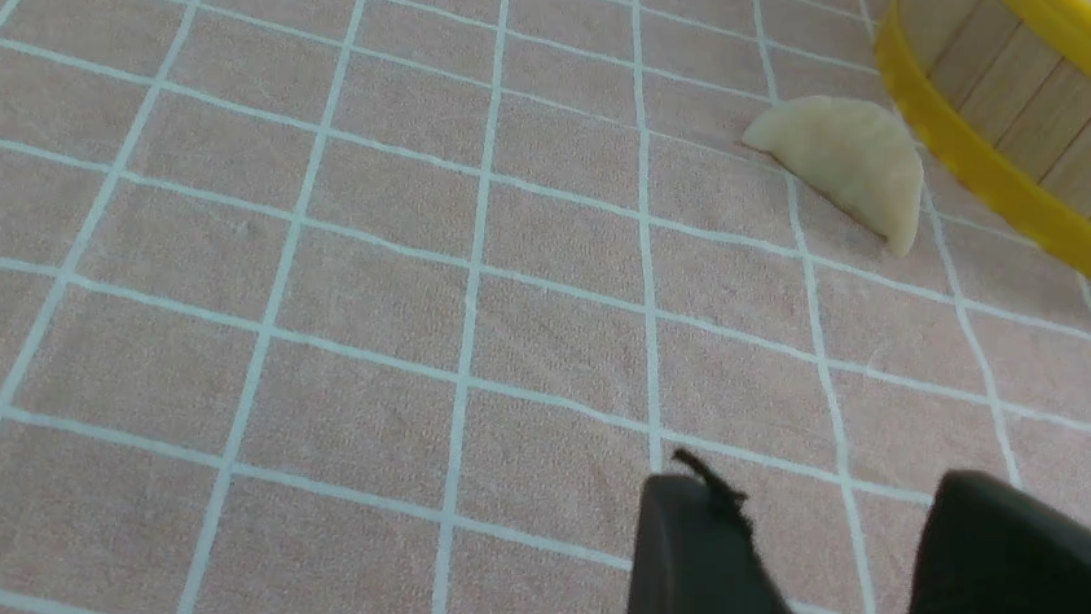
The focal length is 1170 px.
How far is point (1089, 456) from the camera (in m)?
0.314
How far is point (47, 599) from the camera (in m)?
0.210
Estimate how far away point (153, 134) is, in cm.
31.0
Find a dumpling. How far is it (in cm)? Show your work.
Position in the image: (843, 166)
Opposite edges: (782, 101), (920, 203)
Span in pixels = √((920 − 782)² + (203 − 101)²) = 172 px
Actual span ≈ 5.5 cm
Distance = focal length × actual span ÷ span in pixels = 1170 × 5.5 ÷ 172 = 37.4 cm
